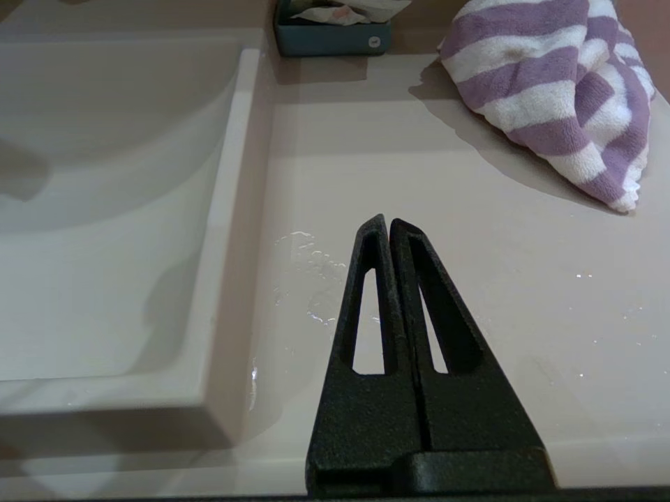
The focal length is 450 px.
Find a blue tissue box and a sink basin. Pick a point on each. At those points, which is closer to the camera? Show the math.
Blue tissue box: pixel (306, 39), depth ≈ 42.8 cm
Sink basin: pixel (79, 325), depth ≈ 31.3 cm
Compare the depths: 31.3 < 42.8
Closer: sink basin
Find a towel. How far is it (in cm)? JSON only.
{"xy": [541, 63], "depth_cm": 32.3}
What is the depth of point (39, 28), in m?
0.411
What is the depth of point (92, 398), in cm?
20.0
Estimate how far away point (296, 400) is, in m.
0.251
